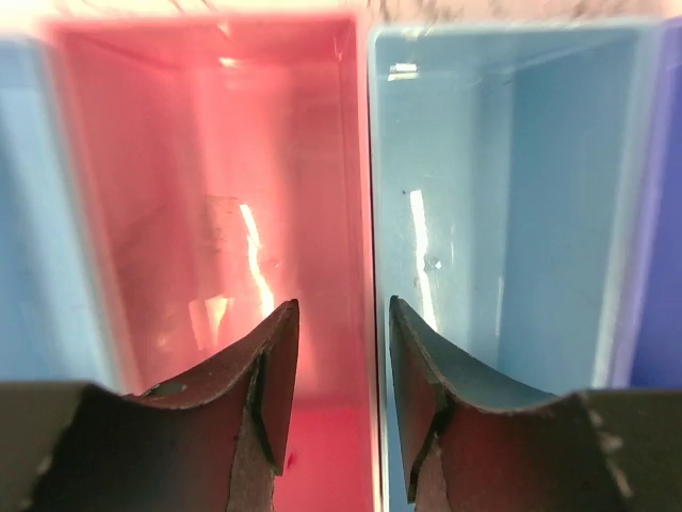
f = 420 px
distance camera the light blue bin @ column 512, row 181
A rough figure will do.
About 0.18 meters.

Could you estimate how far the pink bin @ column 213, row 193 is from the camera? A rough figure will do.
About 0.18 meters.

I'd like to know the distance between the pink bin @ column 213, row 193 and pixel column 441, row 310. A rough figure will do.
About 0.12 meters.

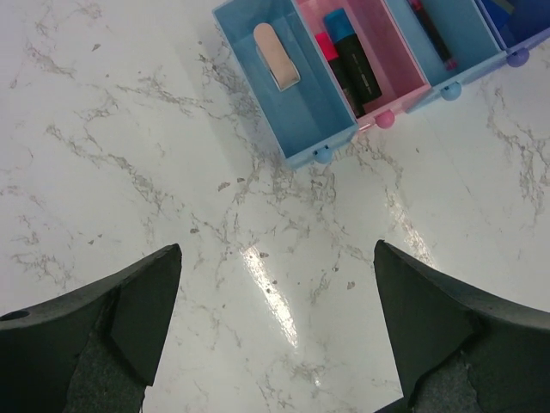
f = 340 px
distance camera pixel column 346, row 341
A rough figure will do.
About 0.38 meters.

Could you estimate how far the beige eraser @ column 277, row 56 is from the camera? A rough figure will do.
About 0.35 meters.

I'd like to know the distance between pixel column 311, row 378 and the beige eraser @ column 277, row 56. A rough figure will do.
About 0.36 meters.

